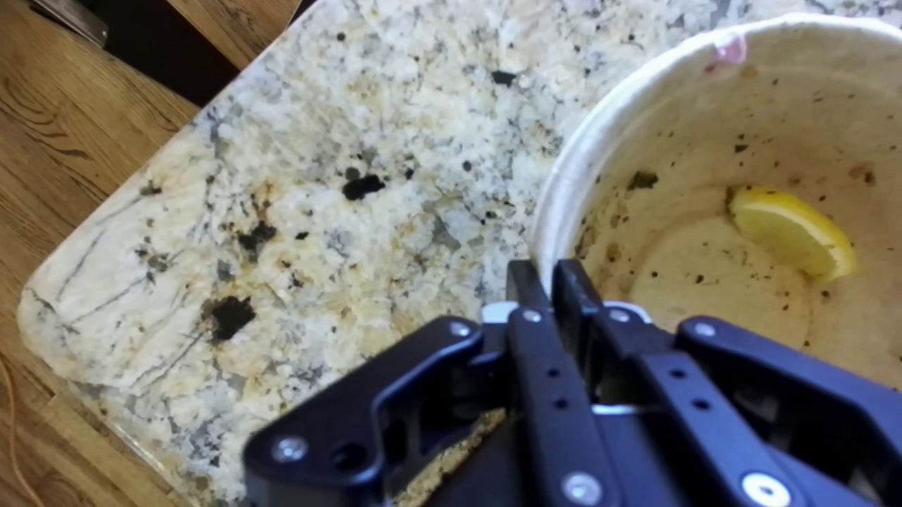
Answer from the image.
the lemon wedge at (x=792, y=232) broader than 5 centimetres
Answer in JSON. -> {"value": false}
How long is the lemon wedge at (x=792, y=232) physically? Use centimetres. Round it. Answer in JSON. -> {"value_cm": 6}
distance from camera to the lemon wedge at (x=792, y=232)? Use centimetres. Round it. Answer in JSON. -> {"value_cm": 21}
